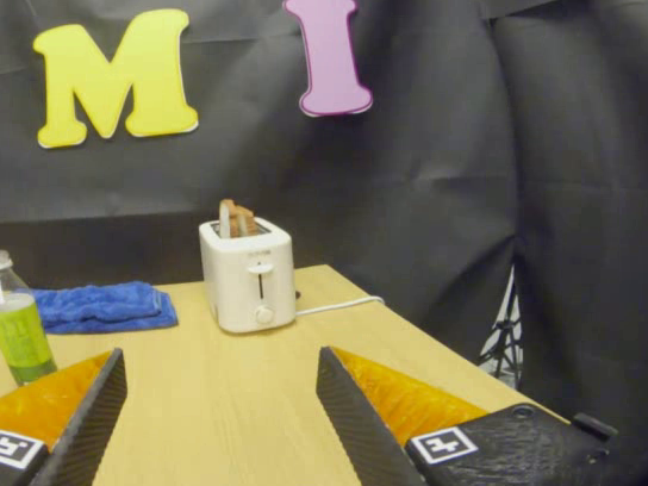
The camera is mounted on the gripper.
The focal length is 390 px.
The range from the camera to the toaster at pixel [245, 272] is 21.3 in.
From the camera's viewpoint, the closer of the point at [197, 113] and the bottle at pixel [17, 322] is the bottle at pixel [17, 322].
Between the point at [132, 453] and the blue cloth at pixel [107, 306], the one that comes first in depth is the point at [132, 453].
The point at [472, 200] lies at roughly 32.4 in from the camera.
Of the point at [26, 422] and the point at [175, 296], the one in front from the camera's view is the point at [26, 422].
